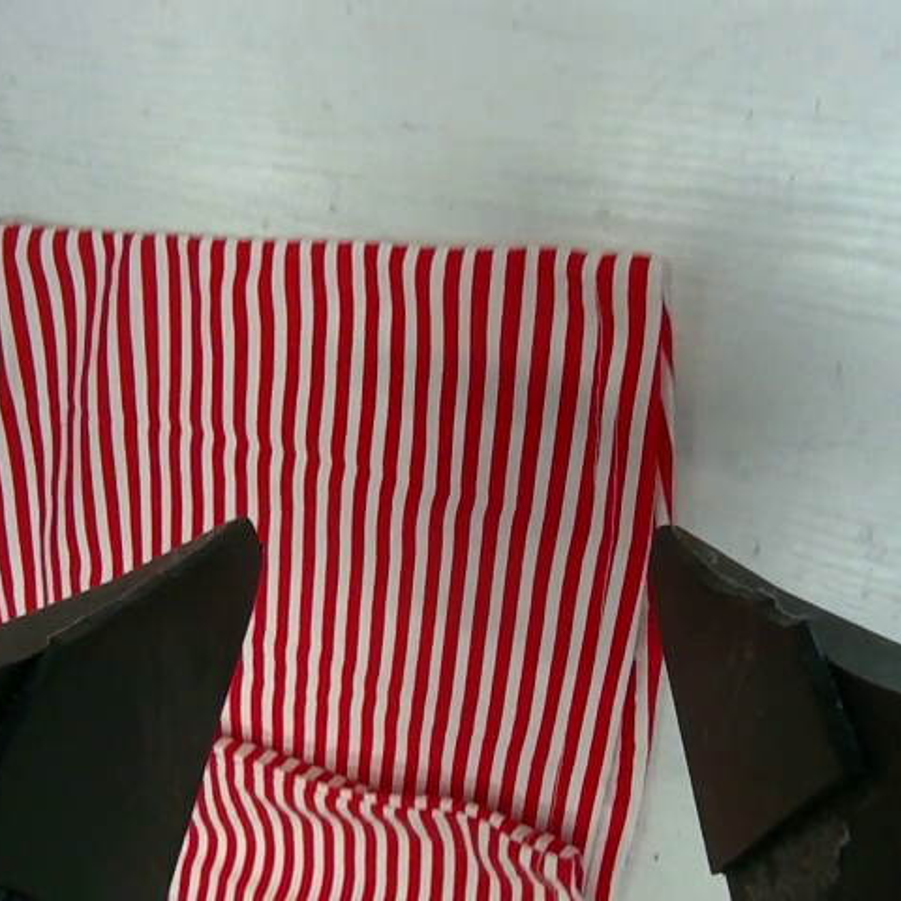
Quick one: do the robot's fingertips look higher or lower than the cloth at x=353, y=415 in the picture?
The robot's fingertips are lower in the picture.

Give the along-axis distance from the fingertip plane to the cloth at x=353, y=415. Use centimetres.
About 8.4 centimetres, forward only.

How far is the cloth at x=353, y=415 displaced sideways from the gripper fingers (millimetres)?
I'd say 37 millimetres to the left.

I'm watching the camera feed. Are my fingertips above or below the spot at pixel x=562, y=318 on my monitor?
The fingertips appear below the spot at pixel x=562, y=318 in the photo.

